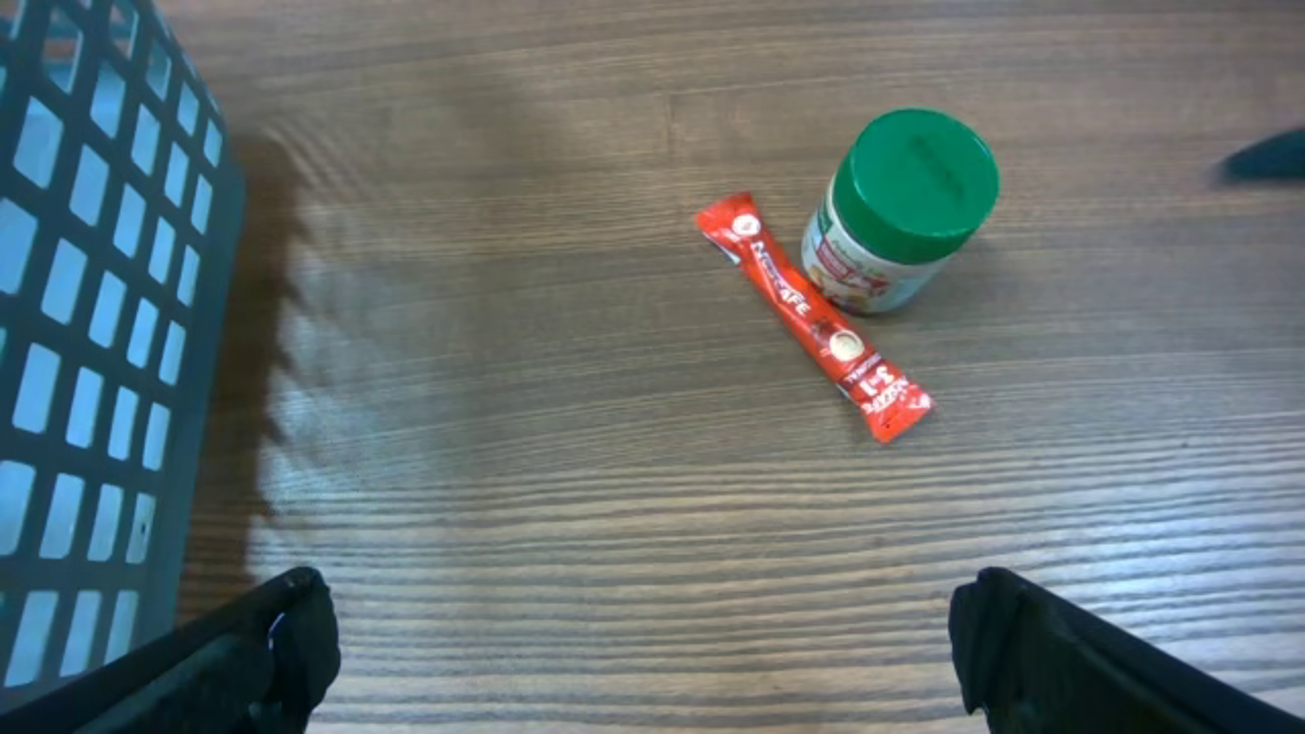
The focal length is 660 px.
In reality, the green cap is 61 mm wide.
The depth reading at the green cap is 282 mm.
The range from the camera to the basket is 242 mm.
